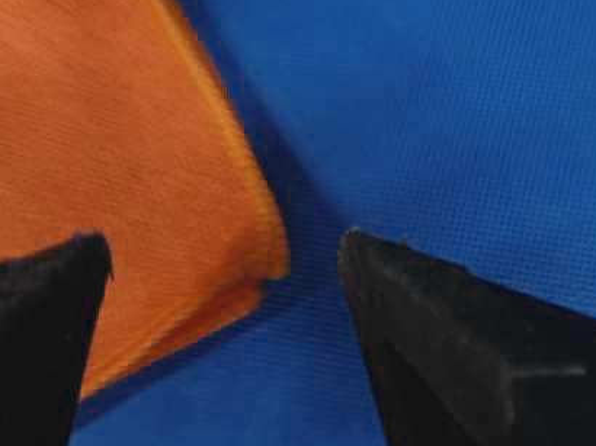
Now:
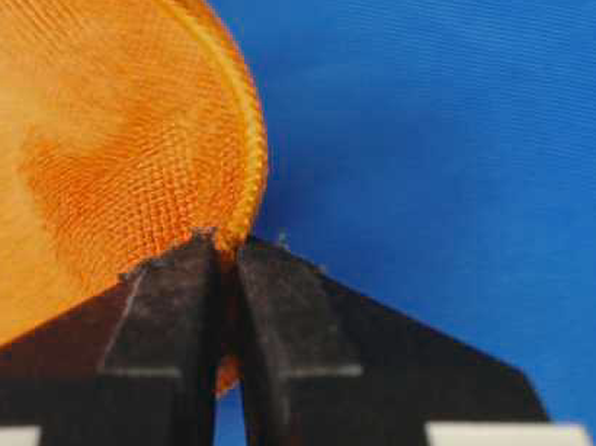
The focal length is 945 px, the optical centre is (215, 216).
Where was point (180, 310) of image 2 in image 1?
on the gripper
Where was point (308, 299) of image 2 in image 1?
on the gripper
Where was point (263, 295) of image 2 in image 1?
on the gripper
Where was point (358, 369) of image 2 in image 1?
on the gripper
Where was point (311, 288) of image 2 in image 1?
on the gripper
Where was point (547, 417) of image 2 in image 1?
on the gripper
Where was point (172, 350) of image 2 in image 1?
on the gripper
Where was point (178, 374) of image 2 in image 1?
on the gripper
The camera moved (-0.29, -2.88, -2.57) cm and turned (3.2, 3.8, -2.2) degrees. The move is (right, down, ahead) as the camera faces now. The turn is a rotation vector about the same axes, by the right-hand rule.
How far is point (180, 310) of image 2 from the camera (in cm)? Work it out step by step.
In image 1: it moves with the camera, so can't triangulate
Estimated depth ≈ 10.9 cm
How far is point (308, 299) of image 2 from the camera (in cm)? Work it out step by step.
In image 1: it moves with the camera, so can't triangulate
Estimated depth ≈ 11.2 cm
